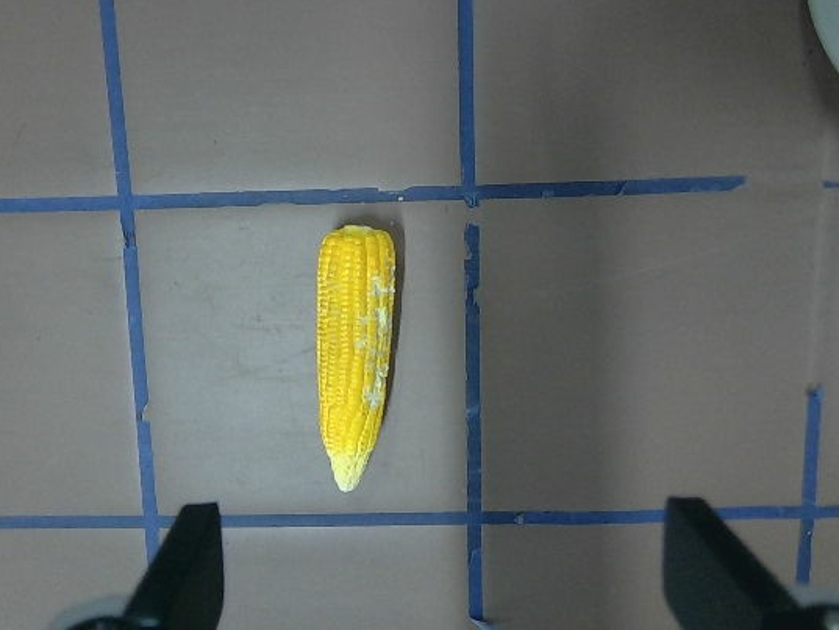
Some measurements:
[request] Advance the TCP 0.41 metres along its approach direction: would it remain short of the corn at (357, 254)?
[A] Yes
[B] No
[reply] B
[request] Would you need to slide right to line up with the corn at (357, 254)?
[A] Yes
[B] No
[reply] B
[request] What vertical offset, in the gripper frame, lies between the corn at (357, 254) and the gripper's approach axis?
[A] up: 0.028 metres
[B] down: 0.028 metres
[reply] A
